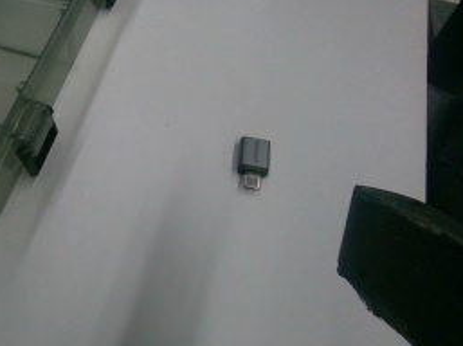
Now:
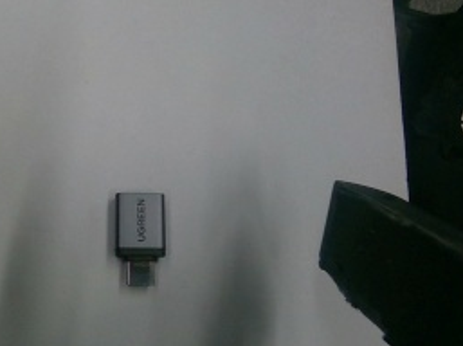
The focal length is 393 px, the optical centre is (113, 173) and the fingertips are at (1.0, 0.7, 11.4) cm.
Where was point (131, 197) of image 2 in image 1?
[251, 139]
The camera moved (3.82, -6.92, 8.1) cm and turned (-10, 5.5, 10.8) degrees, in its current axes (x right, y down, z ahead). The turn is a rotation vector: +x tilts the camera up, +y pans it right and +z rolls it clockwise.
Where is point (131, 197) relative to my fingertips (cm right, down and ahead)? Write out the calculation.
Match in image 1: (251, 139)
Lens distortion: small
Without the rotation = (251, 139) rotated by (10, -5.5, -10.8) degrees = (199, 48)
Disparity in y = 48 - 197 = -149 px
Pixels from centre = 48 - 173 = -125 px
Depth = (focal length · move down - pixels from centre · move ahead) / disparity = (393 · (-6.92) - (-125) · 8.1) / (-149) = (-2719.56 - (-1012.5)) / (-149) = -1707.06 / (-149) = 11.5 cm
Right of the camera = (x - centre x) · depth / focal length = (131 - 113) · 11.5 / 393 = 0.5 cm
Down from the camera = (y - centre y) · depth / focal length = (197 - 173) · 11.5 / 393 = 0.7 cm
Offset = (right, down, depth) - fingertips = (0.5, 0.7, 11.5) - (1.0, 0.7, 11.4) = (-0.5, 0.0, 0.1) cm
Would closing now pinch that exact spot? yes
